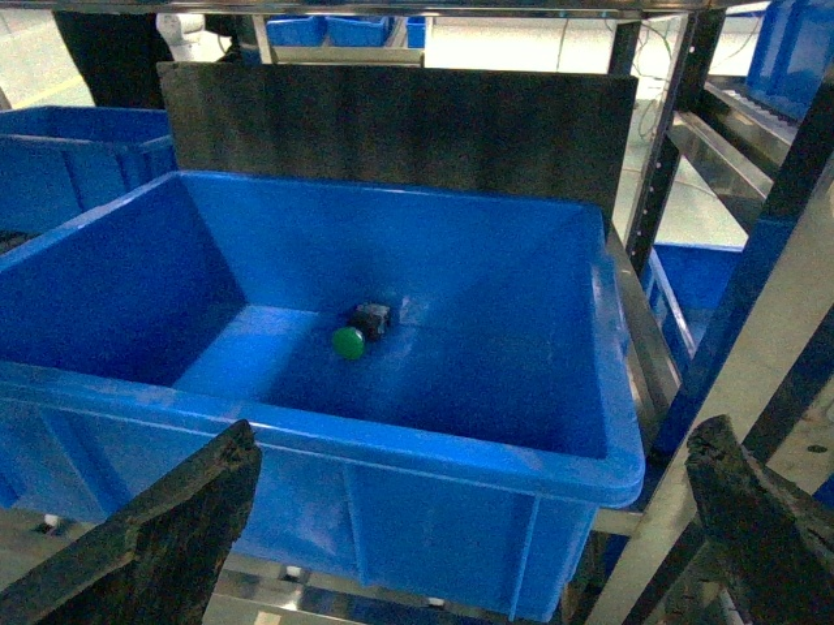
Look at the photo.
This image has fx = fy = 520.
Right now, the large blue bin at (x=445, y=465) is 147 mm from the gripper tips.
